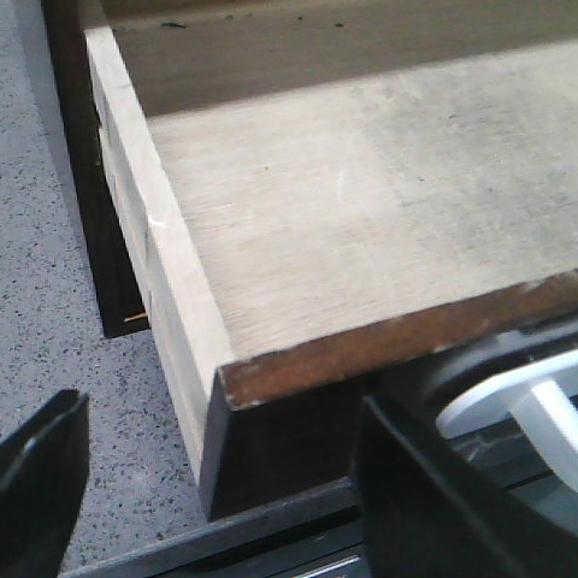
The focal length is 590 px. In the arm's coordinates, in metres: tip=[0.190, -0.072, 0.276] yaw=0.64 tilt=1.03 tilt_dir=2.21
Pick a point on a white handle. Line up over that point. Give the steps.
White handle: at (549, 411)
Going straight down, the gripper lands at: (222, 433)
Gap right in the image ≈ 0.074 m
Gap up in the image ≈ 0.012 m
Image right, in the arm's axes = (cos(yaw), sin(yaw)) = (cos(0.64), sin(0.64)) = (0.802, 0.597)
Image up, in the arm's axes = (-sin(yaw), cos(yaw)) = (-0.597, 0.802)
Move = gap right × image right + gap up × image up = 0.074 × (0.802, 0.597) + 0.012 × (-0.597, 0.802) = (0.052, 0.054) m
New position = tip + move = (0.190, -0.072) + (0.052, 0.054) = (0.242, -0.018) m
Distance to move = √(0.052² + 0.054²) = 0.075 m
Lined up before moving (within 0.02 m)? 0.075 ≥ 0.02, so no
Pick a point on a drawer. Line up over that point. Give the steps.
Drawer: at (344, 217)
Going straight down, the gripper lands at: (222, 433)
Gap right in the image ≈ 0.049 m
Gap up in the image ≈ 0.117 m
Image right, in the arm's axes = (cos(yaw), sin(yaw)) = (cos(0.64), sin(0.64)) = (0.802, 0.597)
Image up, in the arm's axes = (-sin(yaw), cos(yaw)) = (-0.597, 0.802)
Move = gap right × image right + gap up × image up = 0.049 × (0.802, 0.597) + 0.117 × (-0.597, 0.802) = (-0.031, 0.123) m
New position = tip + move = (0.190, -0.072) + (-0.031, 0.123) = (0.159, 0.051) m
Distance to move = √((-0.031)² + 0.123²) = 0.127 m
Lined up before moving (within 0.02 m)? 0.127 ≥ 0.02, so no
